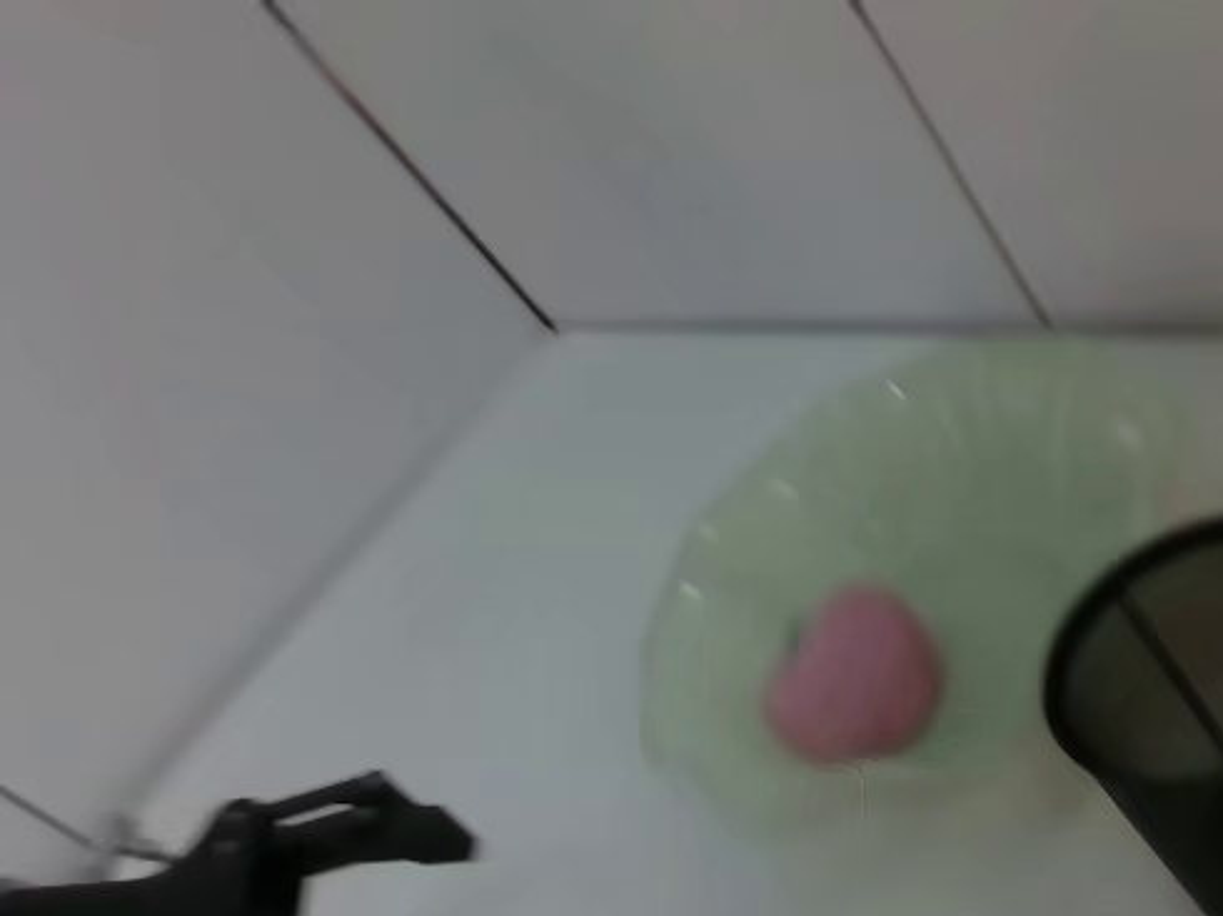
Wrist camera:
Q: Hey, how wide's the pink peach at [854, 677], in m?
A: roughly 0.056 m
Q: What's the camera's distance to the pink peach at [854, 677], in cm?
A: Roughly 52.1 cm.
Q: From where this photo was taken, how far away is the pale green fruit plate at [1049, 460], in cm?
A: Approximately 57.7 cm.
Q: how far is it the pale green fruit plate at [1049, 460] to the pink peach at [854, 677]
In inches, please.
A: About 4.9 in, straight-line.
